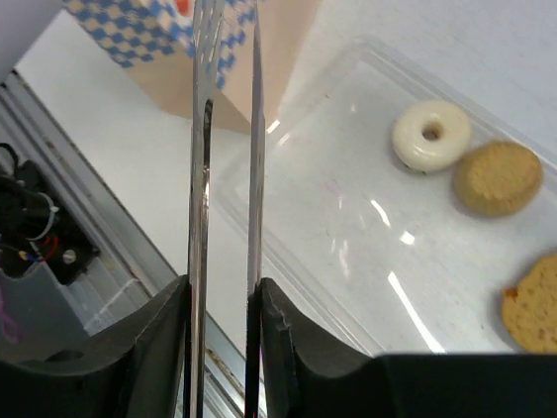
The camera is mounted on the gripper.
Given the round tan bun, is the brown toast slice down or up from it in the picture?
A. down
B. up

A. down

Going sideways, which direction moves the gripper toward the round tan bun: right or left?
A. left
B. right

B. right

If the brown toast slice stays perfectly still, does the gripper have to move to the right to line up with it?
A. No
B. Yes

B. Yes

